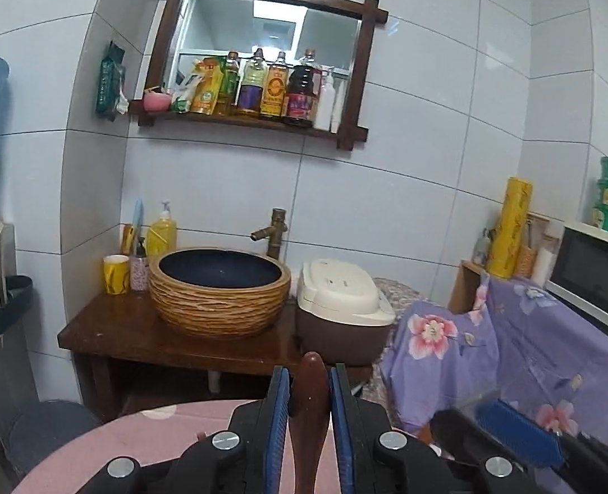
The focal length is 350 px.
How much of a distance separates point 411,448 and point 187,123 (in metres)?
1.151

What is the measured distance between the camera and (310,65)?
950 millimetres

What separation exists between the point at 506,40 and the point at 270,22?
0.964 metres

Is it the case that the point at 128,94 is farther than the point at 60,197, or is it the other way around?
the point at 128,94

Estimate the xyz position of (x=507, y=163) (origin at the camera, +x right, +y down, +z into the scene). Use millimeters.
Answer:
(829, -369, 1216)

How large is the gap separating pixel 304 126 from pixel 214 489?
103.5 cm

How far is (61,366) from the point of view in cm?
75.0

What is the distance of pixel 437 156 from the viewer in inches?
46.34

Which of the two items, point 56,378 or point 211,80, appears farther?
point 211,80

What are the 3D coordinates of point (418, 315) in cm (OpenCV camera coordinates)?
(30.3, 17.8, 86.4)

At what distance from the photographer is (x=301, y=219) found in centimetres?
117.0

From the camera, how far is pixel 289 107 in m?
0.968

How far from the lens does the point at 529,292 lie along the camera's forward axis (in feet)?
2.954

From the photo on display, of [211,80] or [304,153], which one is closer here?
[211,80]

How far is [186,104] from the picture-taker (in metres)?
0.942

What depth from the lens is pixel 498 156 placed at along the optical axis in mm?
1204

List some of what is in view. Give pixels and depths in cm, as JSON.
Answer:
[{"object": "purple flowered cover", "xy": [561, 360], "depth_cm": 69.6}, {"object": "rice cooker", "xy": [343, 315], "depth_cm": 72.2}, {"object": "woven basin", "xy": [219, 296], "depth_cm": 73.6}, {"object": "spoon", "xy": [307, 478], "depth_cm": 12.0}]

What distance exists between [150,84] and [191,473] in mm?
1188
